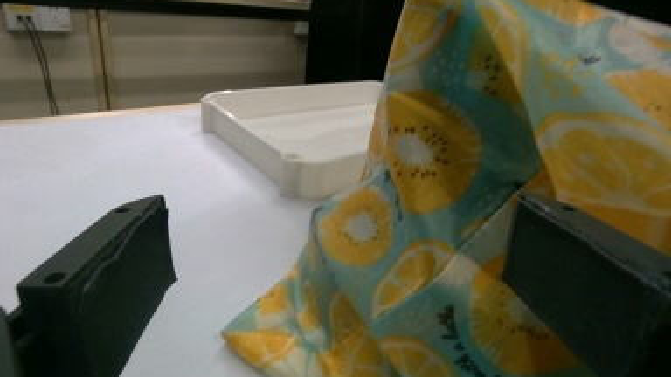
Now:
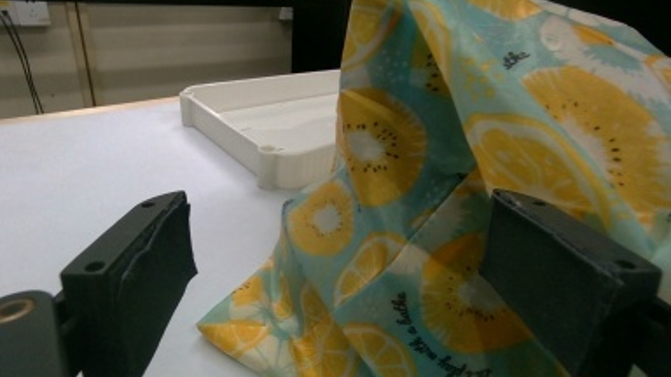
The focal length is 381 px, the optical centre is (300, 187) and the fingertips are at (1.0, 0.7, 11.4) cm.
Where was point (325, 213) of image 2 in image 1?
[359, 221]
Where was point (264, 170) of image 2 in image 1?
[286, 177]
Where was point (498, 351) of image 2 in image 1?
[552, 374]
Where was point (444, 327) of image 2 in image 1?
[494, 344]
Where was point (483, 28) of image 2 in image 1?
[552, 29]
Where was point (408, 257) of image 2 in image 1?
[456, 268]
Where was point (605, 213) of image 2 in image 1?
out of view
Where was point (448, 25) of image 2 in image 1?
[524, 21]
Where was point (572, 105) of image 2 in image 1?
[654, 109]
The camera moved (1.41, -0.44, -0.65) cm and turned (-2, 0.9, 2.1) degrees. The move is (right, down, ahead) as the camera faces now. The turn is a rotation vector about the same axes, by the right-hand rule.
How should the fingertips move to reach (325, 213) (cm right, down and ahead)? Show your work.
Same point in image 1: (359, 221)
Lens distortion: small
With the camera's turn undone = (359, 221) rotated by (2, -0.9, -2.1) degrees = (354, 206)
Shift in x = 354 - 325 = 29 px
Pixels from centre = 354 - 300 = 54 px
Depth = (focal length * move right - pixels from centre * move ahead) / shift = (381 * 1.41 - 54 * (-0.65)) / 29 = (537.21 - (-35.1)) / 29 = 572.31 / 29 = 19.7 cm
Right of the camera = (x - centre x) * depth / focal length = (325 - 300) * 19.7 / 381 = 1.3 cm
Down from the camera = (y - centre y) * depth / focal length = (213 - 187) * 19.7 / 381 = 1.3 cm
From the fingertips = (right, down, depth) - fingertips = (1.3, 1.3, 19.7) - (1.0, 0.7, 11.4) = (0.3, 0.6, 8.3) cm
Between the fingers? no
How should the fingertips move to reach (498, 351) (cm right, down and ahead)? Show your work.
Same point in image 1: (552, 374)
Lens distortion: small
With the camera's turn undone = (552, 374) rotated by (2, -0.9, -2.1) degrees = (546, 347)
Shift in x = 546 - 498 = 48 px
Pixels from centre = 546 - 300 = 246 px
Depth = (focal length * move right - pixels from centre * move ahead) / shift = (381 * 1.41 - 246 * (-0.65)) / 48 = (537.21 - (-159.9)) / 48 = 697.11 / 48 = 14.5 cm
Right of the camera = (x - centre x) * depth / focal length = (498 - 300) * 14.5 / 381 = 7.5 cm
Down from the camera = (y - centre y) * depth / focal length = (351 - 187) * 14.5 / 381 = 6.2 cm
From the fingertips = (right, down, depth) - fingertips = (7.5, 6.2, 14.5) - (1.0, 0.7, 11.4) = (6.5, 5.5, 3.1) cm
Between the fingers? no
